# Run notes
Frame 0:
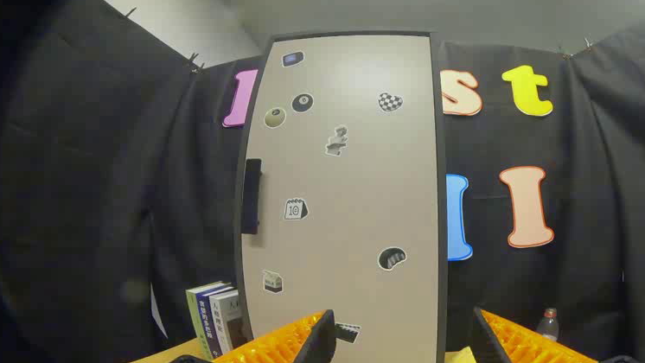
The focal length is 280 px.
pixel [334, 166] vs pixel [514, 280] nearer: pixel [334, 166]
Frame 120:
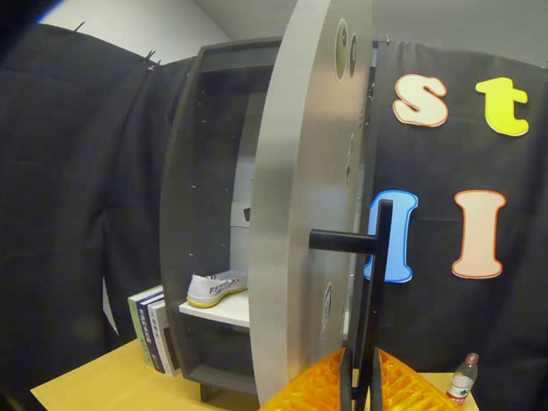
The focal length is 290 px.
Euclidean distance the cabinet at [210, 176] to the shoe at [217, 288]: 29.6 cm
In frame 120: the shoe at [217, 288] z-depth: 57.8 cm
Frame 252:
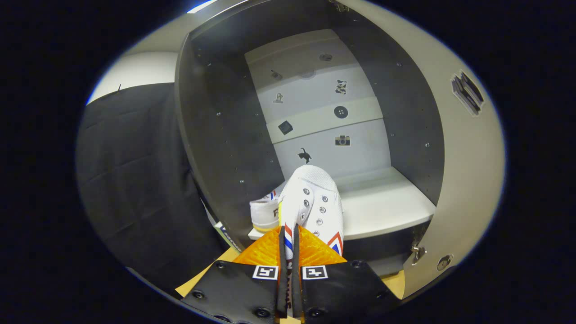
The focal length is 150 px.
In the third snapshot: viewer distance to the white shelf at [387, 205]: 21.2 cm
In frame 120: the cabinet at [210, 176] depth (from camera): 68.4 cm
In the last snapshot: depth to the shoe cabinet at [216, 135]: 23.3 cm
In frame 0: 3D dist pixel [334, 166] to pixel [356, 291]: 24.5 cm
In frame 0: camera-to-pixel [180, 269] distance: 102.4 cm
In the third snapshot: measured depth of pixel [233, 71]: 31.0 cm
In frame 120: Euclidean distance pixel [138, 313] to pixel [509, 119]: 127.7 cm
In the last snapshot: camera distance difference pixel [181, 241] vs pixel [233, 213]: 32.9 cm
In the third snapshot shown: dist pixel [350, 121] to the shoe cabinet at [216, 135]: 33.2 cm
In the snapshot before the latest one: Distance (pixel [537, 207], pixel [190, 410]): 114.6 cm
